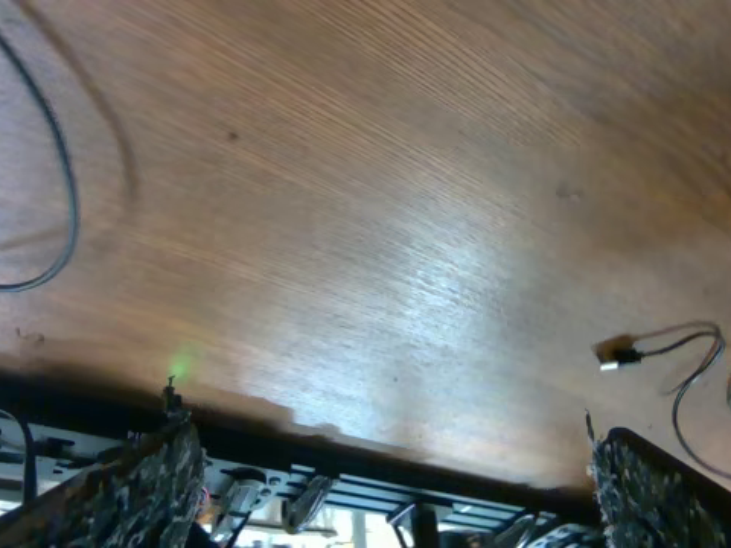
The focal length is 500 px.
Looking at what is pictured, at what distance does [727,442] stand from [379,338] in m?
0.391

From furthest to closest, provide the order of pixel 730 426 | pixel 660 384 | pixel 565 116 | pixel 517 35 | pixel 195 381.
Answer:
pixel 730 426, pixel 660 384, pixel 195 381, pixel 565 116, pixel 517 35

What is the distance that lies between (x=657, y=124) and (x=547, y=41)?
75mm

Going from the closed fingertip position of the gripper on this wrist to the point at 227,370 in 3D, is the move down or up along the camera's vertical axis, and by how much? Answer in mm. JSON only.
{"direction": "down", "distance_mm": 31}

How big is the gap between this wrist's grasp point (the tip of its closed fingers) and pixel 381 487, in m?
0.368

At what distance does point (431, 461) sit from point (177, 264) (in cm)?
28.9

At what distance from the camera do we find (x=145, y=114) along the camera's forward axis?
22.3 centimetres

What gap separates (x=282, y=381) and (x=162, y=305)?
0.323 ft

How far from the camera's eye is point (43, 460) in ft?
1.146

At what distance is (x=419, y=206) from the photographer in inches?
10.20

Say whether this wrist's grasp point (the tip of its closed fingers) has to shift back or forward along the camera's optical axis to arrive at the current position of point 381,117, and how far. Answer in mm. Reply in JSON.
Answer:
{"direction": "forward", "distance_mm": 132}

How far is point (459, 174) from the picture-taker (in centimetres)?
24.7

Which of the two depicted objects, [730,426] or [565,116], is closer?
[565,116]

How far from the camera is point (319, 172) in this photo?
9.61 inches

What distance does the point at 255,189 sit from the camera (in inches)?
9.80

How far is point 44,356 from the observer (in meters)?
0.323

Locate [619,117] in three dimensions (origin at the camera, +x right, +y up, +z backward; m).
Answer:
(0.123, 0.076, -0.228)

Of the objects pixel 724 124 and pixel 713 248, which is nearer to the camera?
pixel 724 124

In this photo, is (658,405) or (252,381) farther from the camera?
(658,405)

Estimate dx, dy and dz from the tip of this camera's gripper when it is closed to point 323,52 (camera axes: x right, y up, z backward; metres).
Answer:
(-0.025, 0.126, -0.112)

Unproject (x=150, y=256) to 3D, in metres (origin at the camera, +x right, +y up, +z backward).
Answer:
(-0.114, 0.009, -0.274)

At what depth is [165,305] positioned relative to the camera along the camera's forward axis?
298 millimetres

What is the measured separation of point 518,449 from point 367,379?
18.1cm

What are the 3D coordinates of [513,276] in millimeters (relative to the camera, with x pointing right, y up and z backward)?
(91, -1, -295)

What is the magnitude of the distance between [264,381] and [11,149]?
196 mm

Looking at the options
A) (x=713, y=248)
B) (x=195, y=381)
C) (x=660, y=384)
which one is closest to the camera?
(x=713, y=248)

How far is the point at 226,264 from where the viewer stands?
279 millimetres
